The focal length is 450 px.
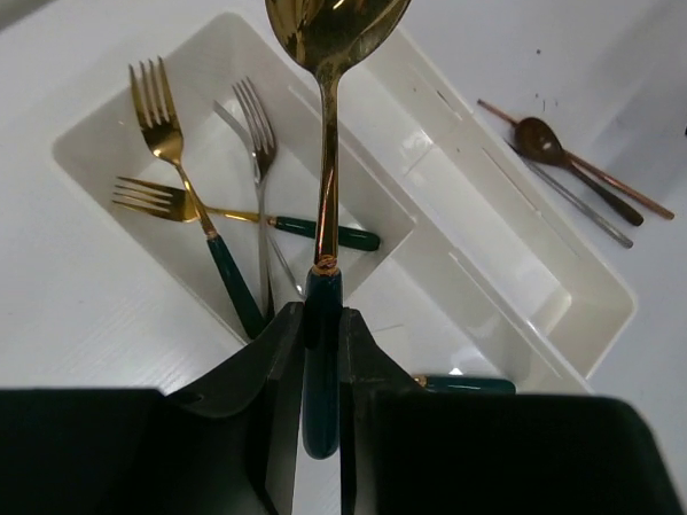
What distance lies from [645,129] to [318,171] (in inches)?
13.37

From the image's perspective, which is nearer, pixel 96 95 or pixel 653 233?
pixel 96 95

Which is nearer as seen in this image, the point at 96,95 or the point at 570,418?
the point at 570,418

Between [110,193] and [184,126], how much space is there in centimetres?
6.8

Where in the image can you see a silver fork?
(258,142)

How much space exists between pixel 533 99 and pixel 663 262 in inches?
8.04

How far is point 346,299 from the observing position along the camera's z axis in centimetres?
34.5

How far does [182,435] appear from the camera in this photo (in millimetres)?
44

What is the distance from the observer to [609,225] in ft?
1.38

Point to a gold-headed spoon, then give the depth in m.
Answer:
(328,137), 0.121 m

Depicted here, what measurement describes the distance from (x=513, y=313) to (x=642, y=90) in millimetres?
317

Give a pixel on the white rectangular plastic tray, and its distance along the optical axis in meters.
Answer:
(510, 246), 0.392 meters

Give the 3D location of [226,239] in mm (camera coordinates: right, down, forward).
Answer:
(-86, -13, 330)

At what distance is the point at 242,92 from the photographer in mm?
321

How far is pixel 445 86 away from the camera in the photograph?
329 mm

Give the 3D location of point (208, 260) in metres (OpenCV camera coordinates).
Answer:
(-0.098, 0.003, 0.325)

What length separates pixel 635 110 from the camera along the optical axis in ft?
1.46

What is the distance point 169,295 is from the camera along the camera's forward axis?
1.048 feet

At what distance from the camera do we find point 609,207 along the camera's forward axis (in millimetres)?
427

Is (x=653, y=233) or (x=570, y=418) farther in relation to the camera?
(x=653, y=233)
